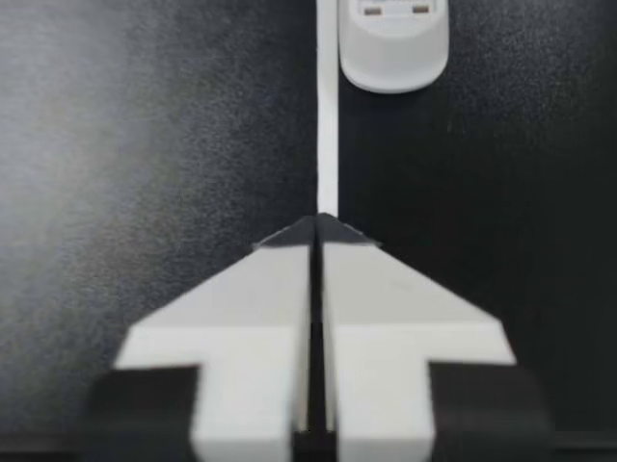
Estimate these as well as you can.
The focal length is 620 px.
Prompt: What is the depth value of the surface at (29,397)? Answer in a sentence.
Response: It's 11.2 inches away.

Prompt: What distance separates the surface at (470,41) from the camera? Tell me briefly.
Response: Estimated at 11.1 inches.

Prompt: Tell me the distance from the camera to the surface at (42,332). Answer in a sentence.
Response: The depth is 11.2 inches.

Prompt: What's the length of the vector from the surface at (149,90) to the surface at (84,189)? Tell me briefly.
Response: 2.2 inches or so.

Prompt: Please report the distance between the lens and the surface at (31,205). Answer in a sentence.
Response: I'd say 11.2 inches.

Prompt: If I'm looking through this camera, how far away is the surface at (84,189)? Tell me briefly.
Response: About 11.2 inches.

